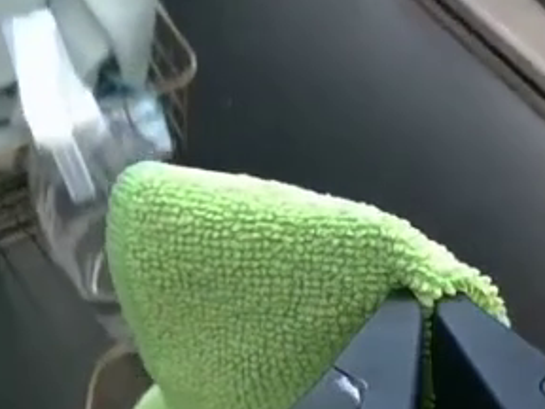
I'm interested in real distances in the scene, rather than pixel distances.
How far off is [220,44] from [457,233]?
1.062 feet

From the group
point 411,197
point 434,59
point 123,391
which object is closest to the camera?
point 123,391

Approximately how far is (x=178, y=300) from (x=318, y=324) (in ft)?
0.101

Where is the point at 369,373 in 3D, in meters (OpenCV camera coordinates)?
(0.012, 0.020, 0.072)

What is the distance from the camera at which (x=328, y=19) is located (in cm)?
68.2

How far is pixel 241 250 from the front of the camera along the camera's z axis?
0.394 ft

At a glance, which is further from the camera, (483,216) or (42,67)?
(483,216)

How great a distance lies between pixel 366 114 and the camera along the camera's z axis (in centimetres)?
59.8

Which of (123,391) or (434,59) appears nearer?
(123,391)

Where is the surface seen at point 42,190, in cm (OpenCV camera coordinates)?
(-12.1, -0.7, 35.7)

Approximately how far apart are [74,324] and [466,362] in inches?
18.04

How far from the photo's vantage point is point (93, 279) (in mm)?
408

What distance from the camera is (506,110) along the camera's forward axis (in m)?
0.590

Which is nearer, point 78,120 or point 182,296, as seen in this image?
point 182,296

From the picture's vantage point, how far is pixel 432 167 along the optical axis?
556mm

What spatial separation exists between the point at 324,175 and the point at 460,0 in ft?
0.928

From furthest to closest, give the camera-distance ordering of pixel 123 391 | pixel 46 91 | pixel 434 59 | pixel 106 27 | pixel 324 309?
pixel 434 59 → pixel 106 27 → pixel 123 391 → pixel 46 91 → pixel 324 309

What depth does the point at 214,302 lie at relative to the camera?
0.125m

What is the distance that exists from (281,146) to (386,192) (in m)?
0.109

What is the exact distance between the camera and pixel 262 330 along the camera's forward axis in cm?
12.1

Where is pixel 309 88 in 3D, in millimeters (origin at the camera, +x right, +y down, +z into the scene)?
(39, -116, 624)

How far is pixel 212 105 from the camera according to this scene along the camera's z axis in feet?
2.031

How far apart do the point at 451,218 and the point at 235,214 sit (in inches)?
17.06
